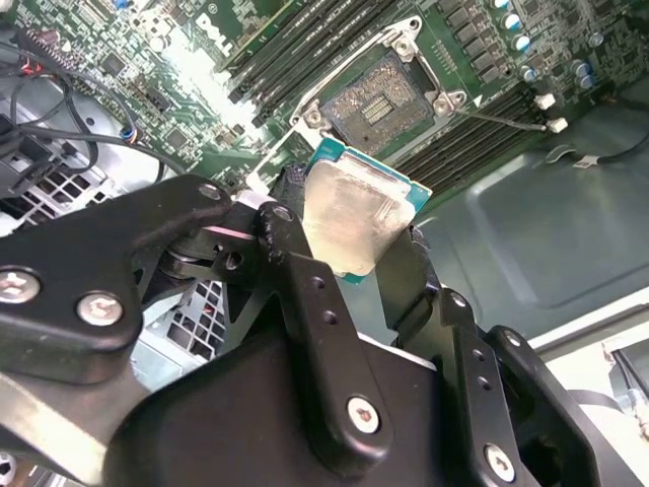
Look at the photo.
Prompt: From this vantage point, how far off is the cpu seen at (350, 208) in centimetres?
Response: 14.4 centimeters.

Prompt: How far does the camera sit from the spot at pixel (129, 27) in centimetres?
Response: 24.3 centimeters, roughly.

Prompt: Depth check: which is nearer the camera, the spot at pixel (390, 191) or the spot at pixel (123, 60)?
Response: That would be the spot at pixel (390, 191).

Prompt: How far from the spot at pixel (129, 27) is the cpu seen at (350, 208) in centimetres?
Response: The distance is about 20.1 centimeters.

